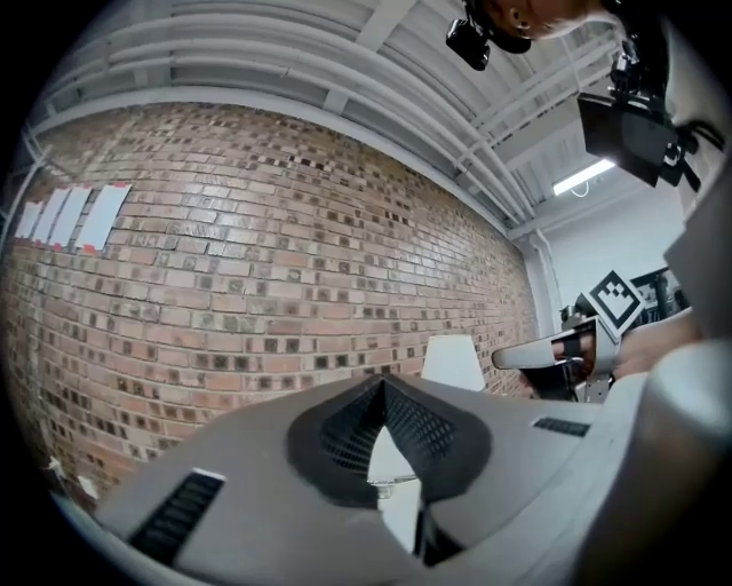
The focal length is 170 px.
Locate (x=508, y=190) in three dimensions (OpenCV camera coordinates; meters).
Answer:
(1.578, -1.138, 1.530)

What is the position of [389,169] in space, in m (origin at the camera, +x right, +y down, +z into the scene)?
(0.113, -0.779, 1.000)

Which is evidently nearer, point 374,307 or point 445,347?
point 445,347

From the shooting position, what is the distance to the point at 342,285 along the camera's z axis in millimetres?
658

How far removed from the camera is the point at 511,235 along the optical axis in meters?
2.01

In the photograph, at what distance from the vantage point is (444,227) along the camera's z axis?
114.4 cm

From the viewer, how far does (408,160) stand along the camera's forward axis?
115.3cm

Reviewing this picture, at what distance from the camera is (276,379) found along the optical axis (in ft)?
1.52

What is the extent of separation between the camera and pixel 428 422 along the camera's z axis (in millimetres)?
63

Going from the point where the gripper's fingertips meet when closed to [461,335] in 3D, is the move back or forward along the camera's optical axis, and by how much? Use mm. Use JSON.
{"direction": "forward", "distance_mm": 387}

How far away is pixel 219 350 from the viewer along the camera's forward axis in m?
0.40

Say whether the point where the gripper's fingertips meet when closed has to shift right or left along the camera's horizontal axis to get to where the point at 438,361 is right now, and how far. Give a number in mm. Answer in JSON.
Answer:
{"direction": "right", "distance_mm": 195}

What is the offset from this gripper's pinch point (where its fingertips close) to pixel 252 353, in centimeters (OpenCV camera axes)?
(-37.6, 14.5, 33.9)

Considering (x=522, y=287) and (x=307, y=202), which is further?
(x=522, y=287)

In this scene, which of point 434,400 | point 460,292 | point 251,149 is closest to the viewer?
point 434,400

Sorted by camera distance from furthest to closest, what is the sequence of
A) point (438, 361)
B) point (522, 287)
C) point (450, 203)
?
point (522, 287), point (450, 203), point (438, 361)

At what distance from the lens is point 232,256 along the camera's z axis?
47.6 cm

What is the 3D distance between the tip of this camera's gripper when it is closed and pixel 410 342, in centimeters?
69.3

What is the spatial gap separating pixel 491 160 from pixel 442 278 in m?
1.33

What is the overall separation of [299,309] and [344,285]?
196 mm

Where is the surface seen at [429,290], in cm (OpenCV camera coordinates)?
(30.7, 0.8, 90.0)

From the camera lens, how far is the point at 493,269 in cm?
144.7

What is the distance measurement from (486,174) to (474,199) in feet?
1.41

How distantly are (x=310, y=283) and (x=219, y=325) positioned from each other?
1.084 ft

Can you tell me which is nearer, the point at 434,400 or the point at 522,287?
the point at 434,400

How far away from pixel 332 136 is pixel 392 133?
684mm

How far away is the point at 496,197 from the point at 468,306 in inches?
59.97
